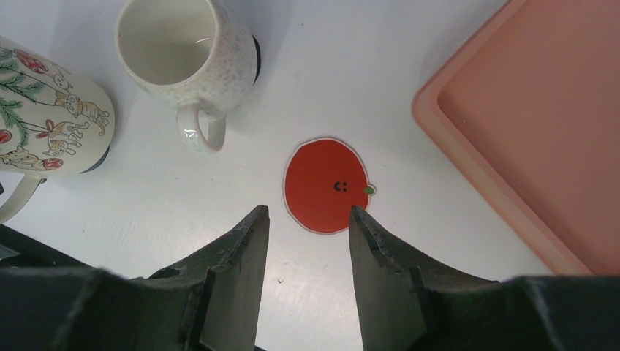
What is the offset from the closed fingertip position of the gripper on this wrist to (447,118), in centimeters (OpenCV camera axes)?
(10.5, -6.1, 9.3)

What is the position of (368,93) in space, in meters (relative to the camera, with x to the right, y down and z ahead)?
(0.051, -0.075, 0.287)

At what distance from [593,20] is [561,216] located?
0.524ft

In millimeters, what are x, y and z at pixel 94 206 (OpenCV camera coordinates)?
(-226, 32, 323)

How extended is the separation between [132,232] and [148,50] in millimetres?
181

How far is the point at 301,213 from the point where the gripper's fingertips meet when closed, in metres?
0.148

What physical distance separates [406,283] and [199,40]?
0.968 ft

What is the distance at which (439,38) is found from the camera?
279 millimetres

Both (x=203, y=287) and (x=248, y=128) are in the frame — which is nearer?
(x=203, y=287)

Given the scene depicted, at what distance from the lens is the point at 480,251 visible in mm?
278

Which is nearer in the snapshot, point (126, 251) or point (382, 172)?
point (382, 172)

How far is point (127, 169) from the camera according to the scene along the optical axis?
1.043ft

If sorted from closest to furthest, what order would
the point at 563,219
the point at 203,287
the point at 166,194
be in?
the point at 203,287 < the point at 563,219 < the point at 166,194

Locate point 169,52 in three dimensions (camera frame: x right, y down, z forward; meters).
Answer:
(-0.124, -0.107, 0.272)

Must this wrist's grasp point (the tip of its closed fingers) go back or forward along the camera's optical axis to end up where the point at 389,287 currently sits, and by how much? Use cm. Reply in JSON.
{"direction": "back", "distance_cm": 7.5}

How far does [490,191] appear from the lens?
0.253 meters

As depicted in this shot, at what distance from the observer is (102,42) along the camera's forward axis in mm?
318

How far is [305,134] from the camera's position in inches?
11.62

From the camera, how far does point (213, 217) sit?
0.308 metres

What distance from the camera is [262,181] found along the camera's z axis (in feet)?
0.988

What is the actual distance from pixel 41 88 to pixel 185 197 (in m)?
0.140

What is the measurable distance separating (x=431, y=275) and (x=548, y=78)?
0.268 meters

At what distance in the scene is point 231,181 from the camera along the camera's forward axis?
12.01 inches

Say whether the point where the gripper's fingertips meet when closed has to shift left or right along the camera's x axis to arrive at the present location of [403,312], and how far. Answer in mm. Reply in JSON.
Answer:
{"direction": "right", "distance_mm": 20}

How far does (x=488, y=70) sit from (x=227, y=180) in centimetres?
25.1

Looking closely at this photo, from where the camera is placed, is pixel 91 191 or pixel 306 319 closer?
pixel 306 319

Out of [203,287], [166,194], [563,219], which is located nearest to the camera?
[203,287]
